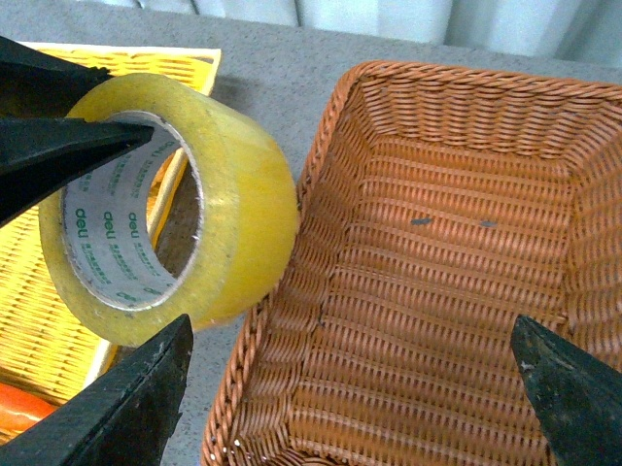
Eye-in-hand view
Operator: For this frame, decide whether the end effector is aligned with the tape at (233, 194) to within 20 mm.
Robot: No
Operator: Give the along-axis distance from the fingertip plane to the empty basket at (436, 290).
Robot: 161 mm
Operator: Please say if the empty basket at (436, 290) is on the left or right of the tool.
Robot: Right
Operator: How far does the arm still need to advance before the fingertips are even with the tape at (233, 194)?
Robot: 54 mm
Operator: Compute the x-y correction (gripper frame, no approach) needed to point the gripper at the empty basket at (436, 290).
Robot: Right 88 mm; down 114 mm
